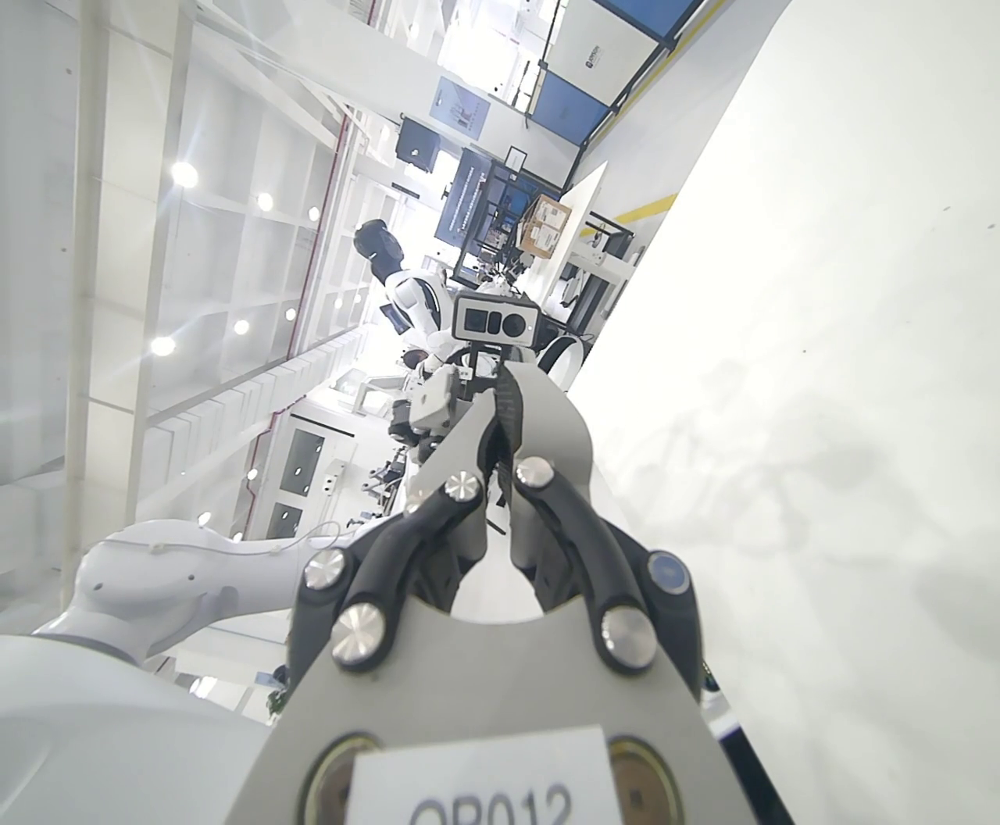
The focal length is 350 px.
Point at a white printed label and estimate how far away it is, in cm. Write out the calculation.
Pixel: (553, 777)
Edges: (352, 775), (612, 775)
Apparent span = 612 - 352 = 260 px
Physical span ≈ 3.3 cm
Distance from the camera = focal length · physical span / apparent span = 350 · 3.3 / 260 = 4.4 cm
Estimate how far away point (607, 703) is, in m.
0.053
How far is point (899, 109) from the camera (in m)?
0.223
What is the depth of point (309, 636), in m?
0.062
